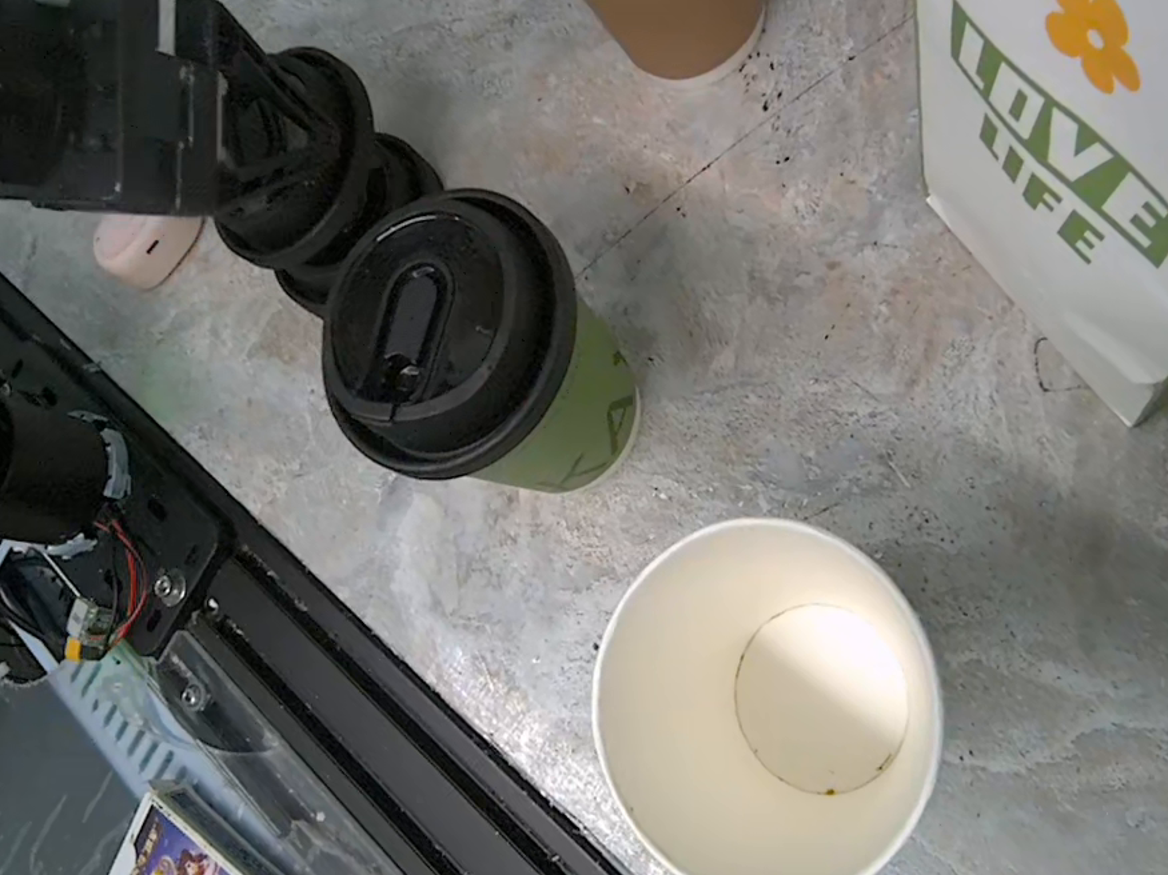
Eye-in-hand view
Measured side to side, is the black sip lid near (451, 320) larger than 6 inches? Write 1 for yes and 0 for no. 0
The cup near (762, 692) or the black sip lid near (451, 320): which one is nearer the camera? black sip lid
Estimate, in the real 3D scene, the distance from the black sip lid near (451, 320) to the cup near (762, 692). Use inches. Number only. 6.7
